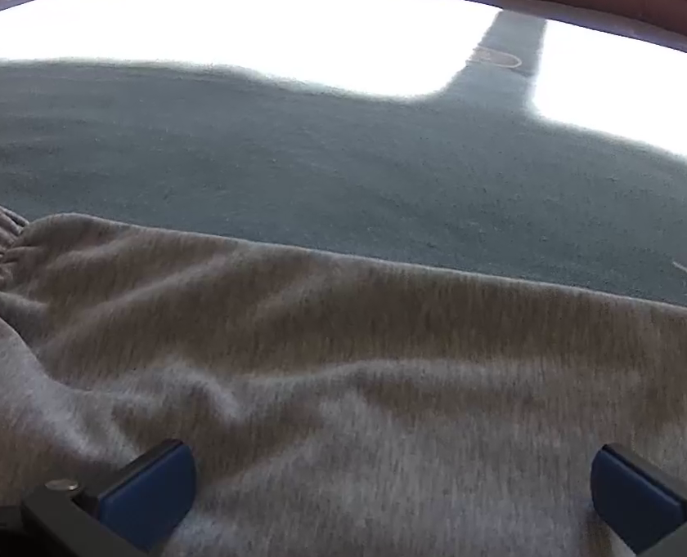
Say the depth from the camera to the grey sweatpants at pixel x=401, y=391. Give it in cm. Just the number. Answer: 16.8
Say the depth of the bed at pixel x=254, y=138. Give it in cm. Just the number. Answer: 31.3
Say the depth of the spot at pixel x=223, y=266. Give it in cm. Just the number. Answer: 19.4
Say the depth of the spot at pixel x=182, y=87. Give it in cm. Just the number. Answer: 37.2
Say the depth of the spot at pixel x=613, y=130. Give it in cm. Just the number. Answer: 36.0
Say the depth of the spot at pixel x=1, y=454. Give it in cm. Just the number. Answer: 13.2
